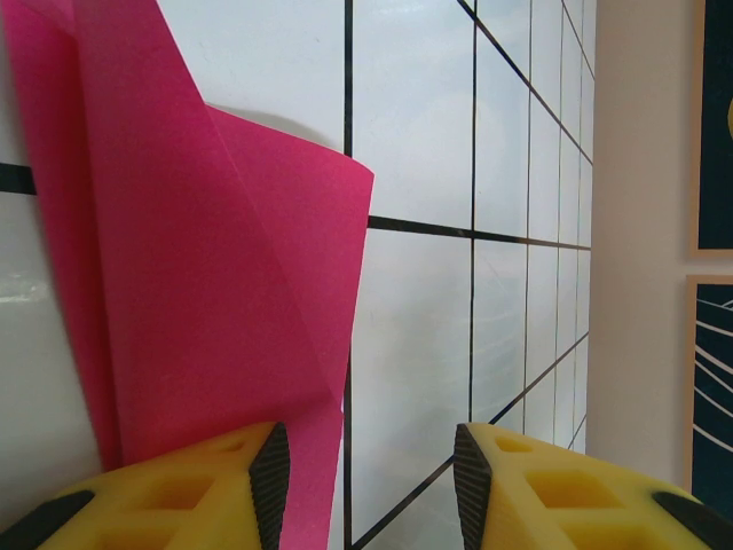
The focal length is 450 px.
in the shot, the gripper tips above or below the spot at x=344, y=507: Above.
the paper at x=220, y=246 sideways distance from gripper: Left by 2.9 cm.
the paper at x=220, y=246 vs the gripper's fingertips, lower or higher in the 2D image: Higher.
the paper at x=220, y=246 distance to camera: 8.7 cm.
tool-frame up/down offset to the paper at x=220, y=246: Up by 3.9 cm.
